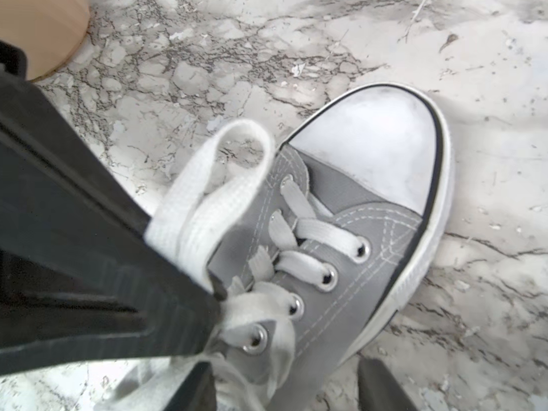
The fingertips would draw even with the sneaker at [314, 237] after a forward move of 47 mm.
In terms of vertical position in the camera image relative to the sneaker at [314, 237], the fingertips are further down.
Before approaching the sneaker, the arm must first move 13 mm to the right and 14 mm up.
